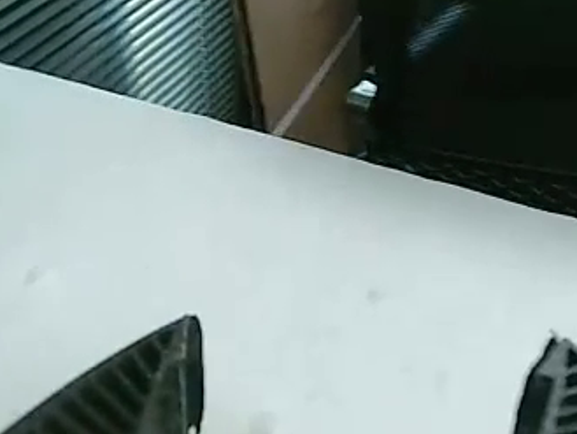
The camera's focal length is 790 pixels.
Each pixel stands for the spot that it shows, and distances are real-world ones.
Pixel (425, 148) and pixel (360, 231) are 26.1cm apart.
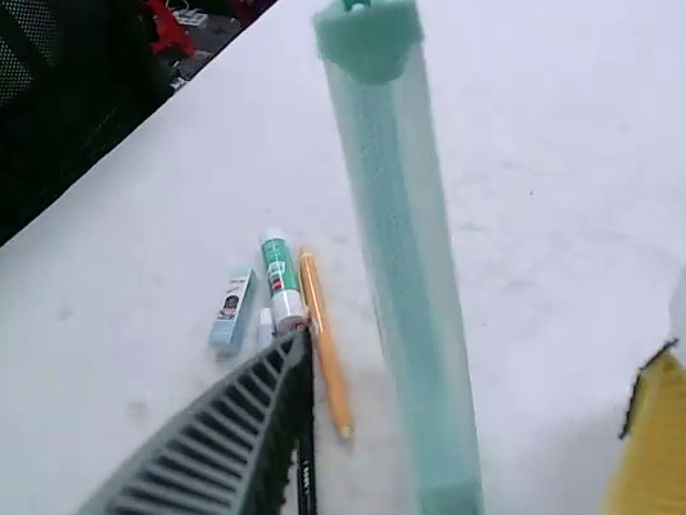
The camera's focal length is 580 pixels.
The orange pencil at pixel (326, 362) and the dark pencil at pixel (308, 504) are 8.1cm apart.
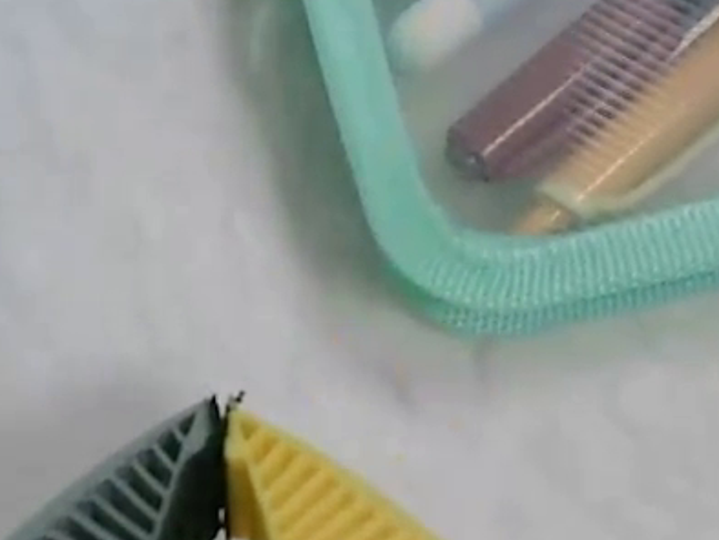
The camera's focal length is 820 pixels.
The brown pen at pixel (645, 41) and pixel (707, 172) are 2.5cm apart.
